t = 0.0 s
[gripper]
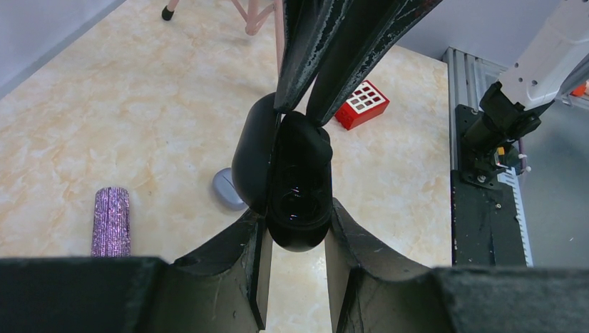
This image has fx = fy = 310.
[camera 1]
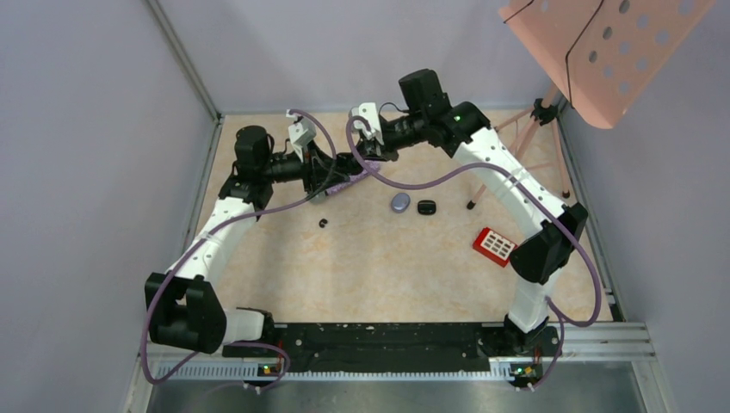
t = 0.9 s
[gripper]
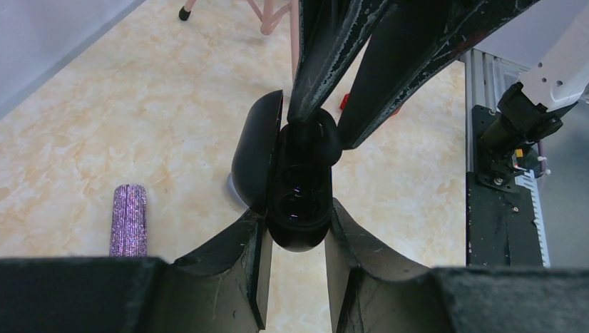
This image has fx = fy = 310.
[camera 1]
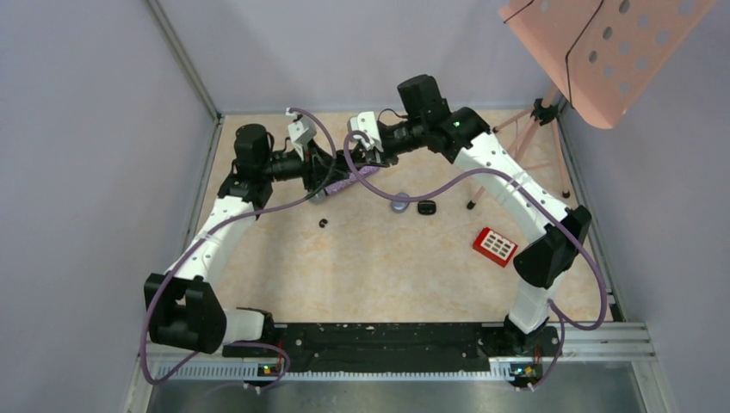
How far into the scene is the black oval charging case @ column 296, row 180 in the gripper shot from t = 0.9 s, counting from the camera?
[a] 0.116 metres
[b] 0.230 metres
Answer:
[a] 0.116 metres
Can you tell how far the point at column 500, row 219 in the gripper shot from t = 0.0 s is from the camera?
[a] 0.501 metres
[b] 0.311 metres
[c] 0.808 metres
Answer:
[a] 0.501 metres
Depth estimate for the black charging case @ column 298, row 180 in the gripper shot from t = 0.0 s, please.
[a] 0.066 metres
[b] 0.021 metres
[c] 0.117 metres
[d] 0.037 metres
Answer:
[c] 0.117 metres
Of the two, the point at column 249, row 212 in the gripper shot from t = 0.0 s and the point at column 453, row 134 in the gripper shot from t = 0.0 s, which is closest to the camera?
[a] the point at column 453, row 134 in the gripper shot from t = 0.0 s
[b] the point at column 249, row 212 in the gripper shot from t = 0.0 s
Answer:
[b] the point at column 249, row 212 in the gripper shot from t = 0.0 s
